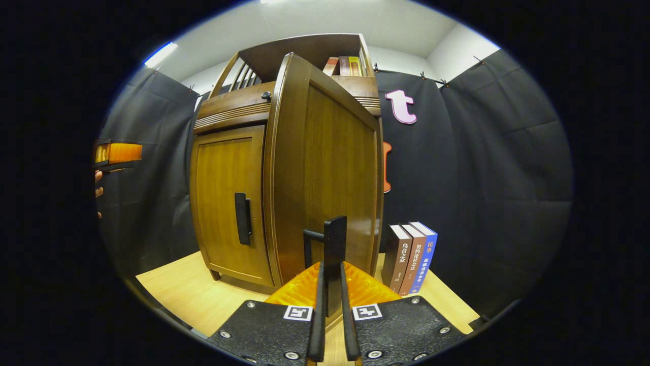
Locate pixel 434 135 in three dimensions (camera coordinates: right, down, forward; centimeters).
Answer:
(67.6, -36.5, 81.4)

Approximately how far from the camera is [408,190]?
2.826 ft

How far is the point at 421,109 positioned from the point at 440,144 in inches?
11.50

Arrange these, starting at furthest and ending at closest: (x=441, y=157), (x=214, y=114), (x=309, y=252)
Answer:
(x=441, y=157), (x=214, y=114), (x=309, y=252)

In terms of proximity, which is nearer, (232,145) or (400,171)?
(232,145)

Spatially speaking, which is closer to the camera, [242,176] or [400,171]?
[242,176]

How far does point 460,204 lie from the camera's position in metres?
0.772

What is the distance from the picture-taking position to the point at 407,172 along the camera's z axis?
857mm

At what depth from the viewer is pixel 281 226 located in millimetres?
150

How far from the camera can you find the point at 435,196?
82.9 centimetres

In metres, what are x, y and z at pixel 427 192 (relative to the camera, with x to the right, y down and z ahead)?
(0.603, 0.042, 0.839)

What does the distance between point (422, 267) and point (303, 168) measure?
0.496 meters

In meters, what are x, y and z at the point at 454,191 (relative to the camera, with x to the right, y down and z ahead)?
(0.806, 0.037, 0.795)

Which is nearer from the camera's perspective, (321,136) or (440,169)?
(321,136)

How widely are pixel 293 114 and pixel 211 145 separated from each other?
0.386 meters

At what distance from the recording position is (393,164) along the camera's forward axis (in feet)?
2.851

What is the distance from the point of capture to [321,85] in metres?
0.181

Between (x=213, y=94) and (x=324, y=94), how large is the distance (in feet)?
1.744

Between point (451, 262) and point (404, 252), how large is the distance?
817 millimetres

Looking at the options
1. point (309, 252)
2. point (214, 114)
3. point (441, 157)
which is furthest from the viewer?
point (441, 157)

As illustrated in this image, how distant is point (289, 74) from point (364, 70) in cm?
54.2

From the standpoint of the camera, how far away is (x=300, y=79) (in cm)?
15.3

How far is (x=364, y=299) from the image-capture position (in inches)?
3.02
